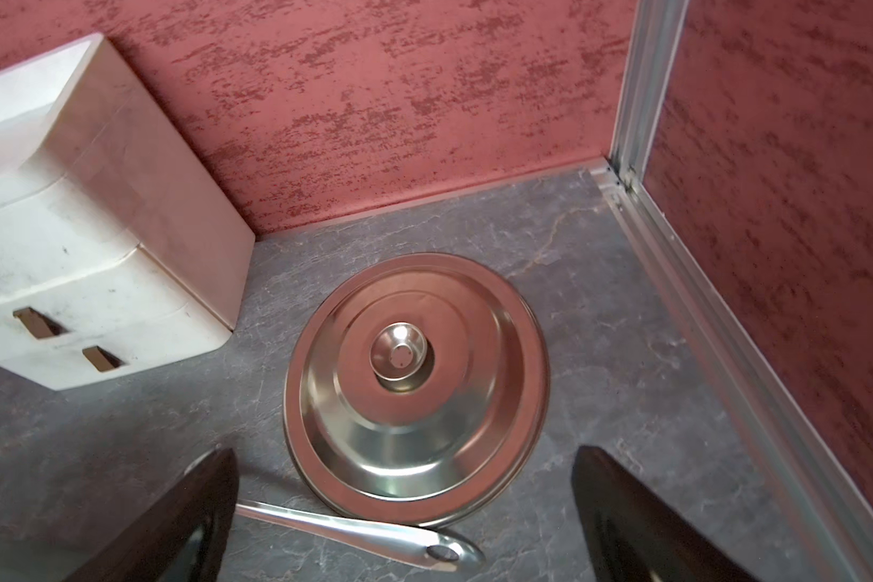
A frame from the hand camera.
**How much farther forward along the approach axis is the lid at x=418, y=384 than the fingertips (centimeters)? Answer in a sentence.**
The remaining forward travel before the fingers are even with the lid at x=418, y=384 is 18.6 centimeters.

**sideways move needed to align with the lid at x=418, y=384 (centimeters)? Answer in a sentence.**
The arm's lateral step to align the jaws with the lid at x=418, y=384 is 1.5 centimeters to the right.

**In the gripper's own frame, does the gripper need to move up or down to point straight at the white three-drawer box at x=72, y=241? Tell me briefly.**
Move down.

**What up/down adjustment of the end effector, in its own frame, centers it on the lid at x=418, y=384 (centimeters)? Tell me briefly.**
You'd move 14.9 centimeters down.

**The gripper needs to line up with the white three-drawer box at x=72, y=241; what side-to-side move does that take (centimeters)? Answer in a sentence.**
Measured sideways from the fingers, the position of the white three-drawer box at x=72, y=241 is 28.5 centimeters to the left.

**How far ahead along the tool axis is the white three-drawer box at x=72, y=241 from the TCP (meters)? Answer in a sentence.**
Along the tool axis, the white three-drawer box at x=72, y=241 sits beyond the tool tip by 0.222 meters.

